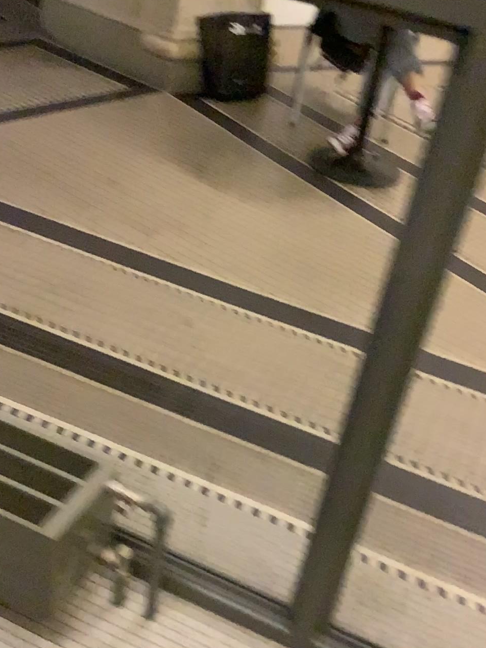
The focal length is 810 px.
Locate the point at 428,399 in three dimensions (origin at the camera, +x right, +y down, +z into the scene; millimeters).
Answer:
(452, 183, 1969)

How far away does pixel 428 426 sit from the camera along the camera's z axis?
1.95 metres

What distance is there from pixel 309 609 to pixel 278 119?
2.99 metres

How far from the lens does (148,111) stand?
3911mm

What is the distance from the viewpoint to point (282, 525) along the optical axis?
1.80m

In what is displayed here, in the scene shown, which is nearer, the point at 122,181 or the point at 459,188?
the point at 459,188

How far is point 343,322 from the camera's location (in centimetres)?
254

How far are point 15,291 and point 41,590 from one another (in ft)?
4.13

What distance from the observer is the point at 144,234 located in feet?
9.39

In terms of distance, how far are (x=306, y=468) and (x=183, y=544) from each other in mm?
389

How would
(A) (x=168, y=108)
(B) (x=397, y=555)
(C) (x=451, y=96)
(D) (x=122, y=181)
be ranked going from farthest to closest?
1. (A) (x=168, y=108)
2. (D) (x=122, y=181)
3. (B) (x=397, y=555)
4. (C) (x=451, y=96)

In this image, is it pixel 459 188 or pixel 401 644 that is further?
pixel 401 644

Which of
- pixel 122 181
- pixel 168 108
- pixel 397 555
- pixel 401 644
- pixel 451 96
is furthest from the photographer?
pixel 168 108

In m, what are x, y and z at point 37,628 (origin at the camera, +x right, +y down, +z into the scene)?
(-0.37, 0.55, 1.45)

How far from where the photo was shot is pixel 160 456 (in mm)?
1936

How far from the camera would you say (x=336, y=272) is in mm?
2804

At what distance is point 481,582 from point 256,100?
302 cm

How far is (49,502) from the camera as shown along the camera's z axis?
1.32 metres

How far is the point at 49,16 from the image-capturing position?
15.4 ft

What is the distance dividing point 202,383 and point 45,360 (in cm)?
42

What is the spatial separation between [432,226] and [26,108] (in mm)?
3079

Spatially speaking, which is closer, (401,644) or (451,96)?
(451,96)

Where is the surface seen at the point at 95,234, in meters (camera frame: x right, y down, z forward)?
(-0.51, -0.31, 2.81)
